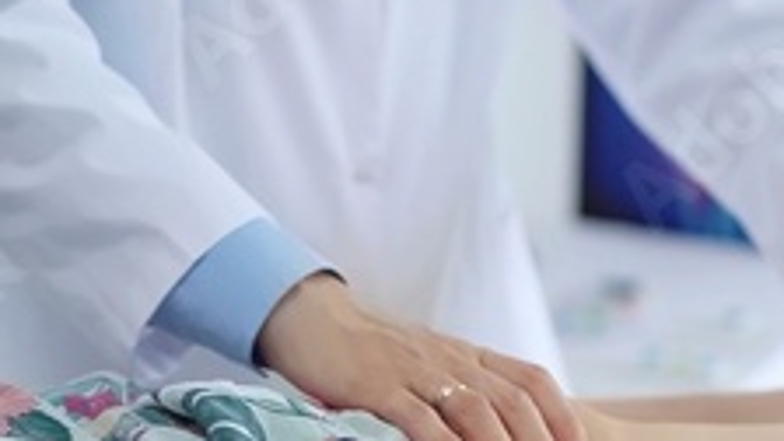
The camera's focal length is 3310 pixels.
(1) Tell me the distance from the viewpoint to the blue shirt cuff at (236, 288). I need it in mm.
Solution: 1808 millimetres
